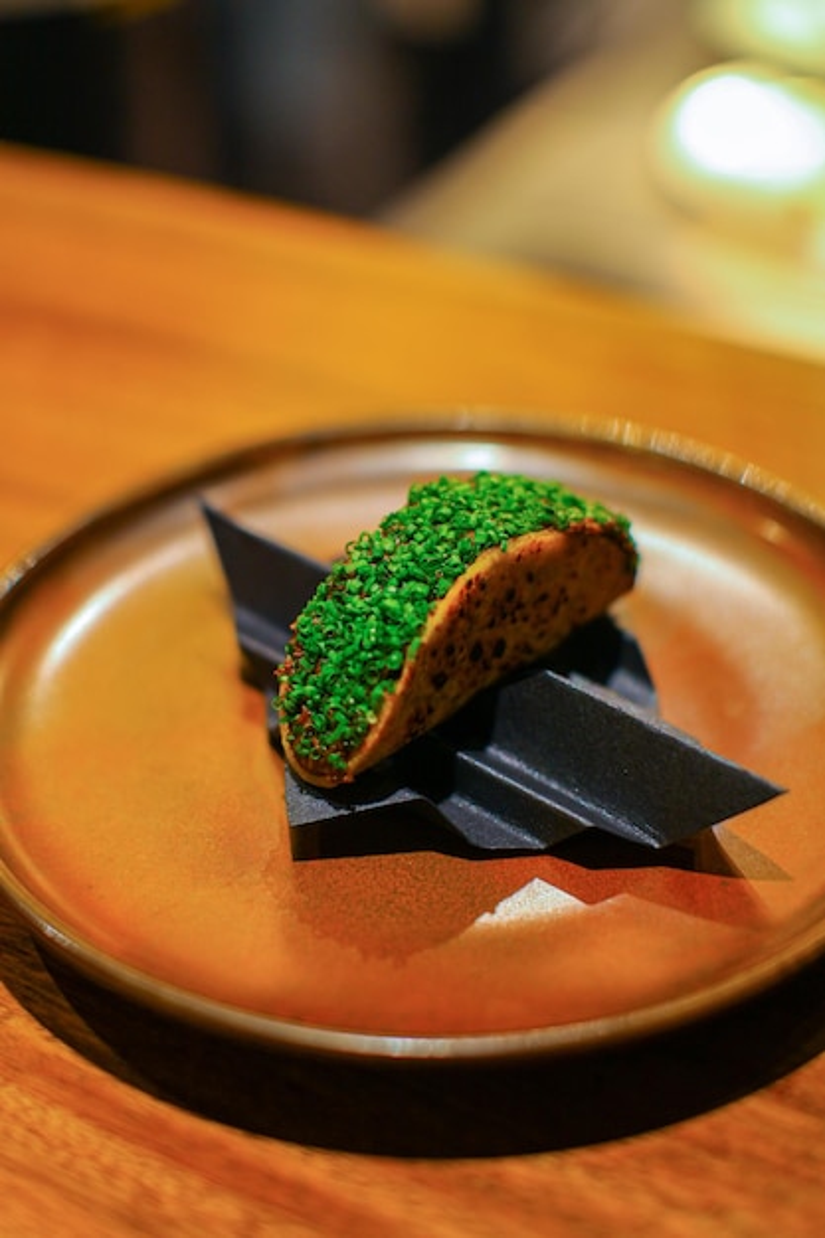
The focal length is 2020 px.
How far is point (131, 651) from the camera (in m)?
0.465
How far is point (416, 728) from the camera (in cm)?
41.3
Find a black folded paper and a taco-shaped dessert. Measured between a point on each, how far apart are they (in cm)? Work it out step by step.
Black folded paper: pixel (503, 736), depth ≈ 42.1 cm
Taco-shaped dessert: pixel (440, 612), depth ≈ 40.5 cm
Difference in the image plane ≈ 2.9 cm
Depth difference = 42.1 − 40.5 = 1.6 cm
Straight-line distance = √(difference in the image plane² + depth difference²) = √(2.9² + 1.6²) = 3.3 cm
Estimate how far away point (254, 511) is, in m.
0.509
